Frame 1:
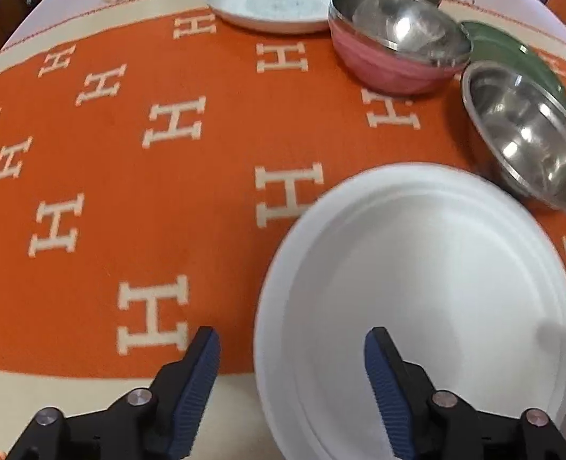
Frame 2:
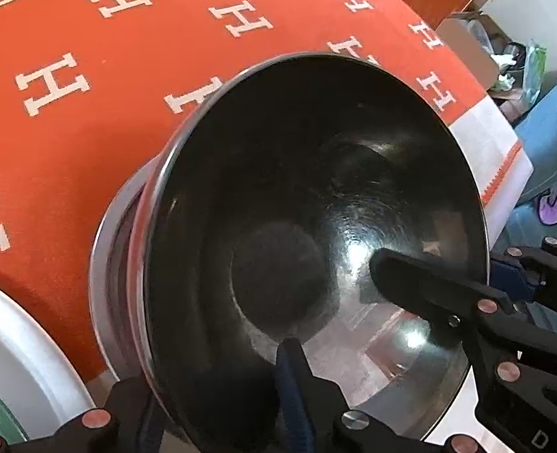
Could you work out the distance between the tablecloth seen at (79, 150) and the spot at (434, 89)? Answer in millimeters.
349 mm
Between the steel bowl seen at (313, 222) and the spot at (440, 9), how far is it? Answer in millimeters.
1766 mm
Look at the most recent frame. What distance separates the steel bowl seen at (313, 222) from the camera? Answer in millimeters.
143 mm
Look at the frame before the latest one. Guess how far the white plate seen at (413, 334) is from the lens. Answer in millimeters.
177 mm
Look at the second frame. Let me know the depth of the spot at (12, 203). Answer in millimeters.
169 mm
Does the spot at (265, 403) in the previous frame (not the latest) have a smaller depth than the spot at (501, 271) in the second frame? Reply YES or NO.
NO
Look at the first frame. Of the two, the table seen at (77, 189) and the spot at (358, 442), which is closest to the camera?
the spot at (358, 442)
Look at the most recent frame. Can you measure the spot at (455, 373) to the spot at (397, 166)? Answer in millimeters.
84 mm
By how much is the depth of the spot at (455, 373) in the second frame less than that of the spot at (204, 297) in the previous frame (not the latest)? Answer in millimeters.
59 mm
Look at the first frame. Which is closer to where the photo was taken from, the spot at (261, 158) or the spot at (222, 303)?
the spot at (222, 303)
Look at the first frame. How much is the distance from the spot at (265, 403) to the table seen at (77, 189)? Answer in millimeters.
198 mm
